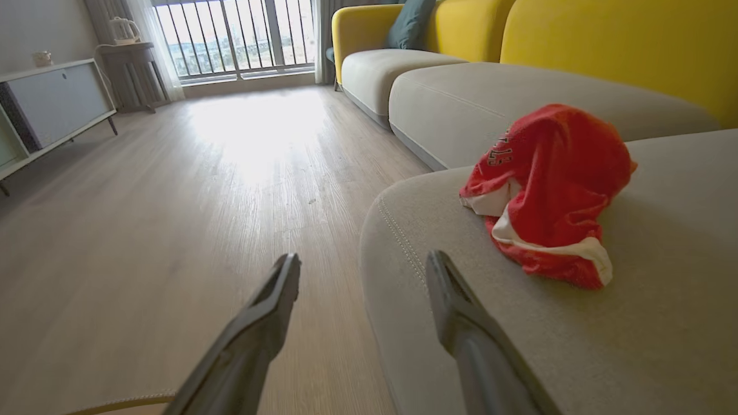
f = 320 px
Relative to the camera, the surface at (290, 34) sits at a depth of 363.5 centimeters.
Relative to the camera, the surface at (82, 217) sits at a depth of 121.7 centimeters.
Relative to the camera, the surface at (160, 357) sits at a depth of 65.5 centimeters.
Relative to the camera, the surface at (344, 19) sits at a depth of 259.9 centimeters.
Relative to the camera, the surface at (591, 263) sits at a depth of 25.2 centimeters.
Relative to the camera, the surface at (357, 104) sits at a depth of 229.3 centimeters.
